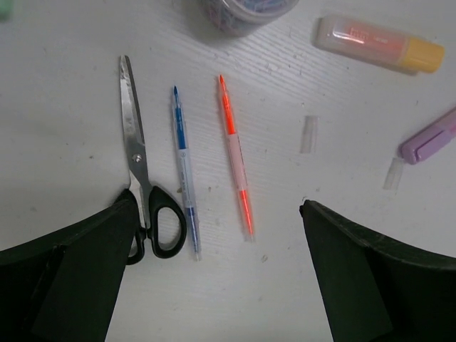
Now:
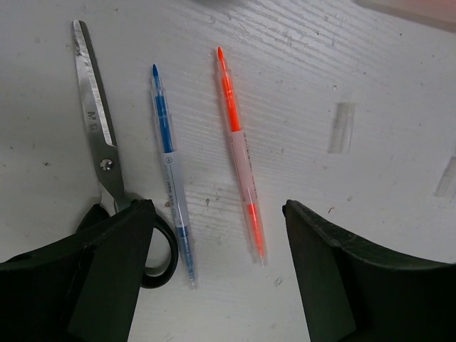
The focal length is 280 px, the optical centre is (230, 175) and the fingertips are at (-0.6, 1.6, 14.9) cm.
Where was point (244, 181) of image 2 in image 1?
[238, 173]
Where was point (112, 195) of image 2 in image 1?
[139, 182]
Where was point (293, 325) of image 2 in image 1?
[277, 298]
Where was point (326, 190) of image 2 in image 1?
[299, 182]
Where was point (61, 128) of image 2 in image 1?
[105, 130]
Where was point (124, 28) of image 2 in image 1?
[154, 60]
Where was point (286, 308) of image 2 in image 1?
[271, 282]
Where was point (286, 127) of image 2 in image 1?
[268, 132]
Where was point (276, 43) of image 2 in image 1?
[260, 72]
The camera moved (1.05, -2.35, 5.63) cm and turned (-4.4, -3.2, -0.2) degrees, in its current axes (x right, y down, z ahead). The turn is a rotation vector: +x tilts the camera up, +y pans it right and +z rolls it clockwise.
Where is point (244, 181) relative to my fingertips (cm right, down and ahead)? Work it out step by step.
In image 1: (238, 173)
Lens distortion: small
Without the rotation = (238, 173) rotated by (4.4, 3.2, 0.2) degrees = (254, 151)
Shift in y = 151 - 181 = -30 px
Pixels from centre = 151 - 175 = -24 px
Depth = (focal length · move down - pixels from centre · move ahead) / shift = (280 · (-2.35) - (-24) · 5.63) / (-30) = (-658 - (-135.12)) / (-30) = -522.88 / (-30) = 17.4 cm
Right of the camera = (x - centre x) · depth / focal length = (244 - 230) · 17.4 / 280 = 0.9 cm
Down from the camera = (y - centre y) · depth / focal length = (181 - 175) · 17.4 / 280 = 0.4 cm
From the fingertips = (right, down, depth) - fingertips = (0.9, 0.4, 17.4) - (-0.6, 1.6, 14.9) = (1.5, -1.2, 2.5) cm
Would the fingertips close on that exact spot? no
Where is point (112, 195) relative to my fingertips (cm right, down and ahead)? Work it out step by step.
In image 1: (139, 182)
Lens distortion: small
Without the rotation = (139, 182) rotated by (4.4, 3.2, 0.2) degrees = (156, 160)
Shift in x = 156 - 112 = 44 px
Pixels from centre = 156 - 230 = -74 px
Depth = (focal length · move right - pixels from centre · move ahead) / shift = (280 · 1.05 - (-74) · 5.63) / 44 = (294 - (-416.62)) / 44 = 710.62 / 44 = 16.2 cm
Right of the camera = (x - centre x) · depth / focal length = (112 - 230) · 16.2 / 280 = -6.8 cm
Down from the camera = (y - centre y) · depth / focal length = (195 - 175) · 16.2 / 280 = 1.2 cm
From the fingertips = (right, down, depth) - fingertips = (-6.8, 1.2, 16.2) - (-0.6, 1.6, 14.9) = (-6.2, -0.4, 1.3) cm
Would the fingertips close on that exact spot? no
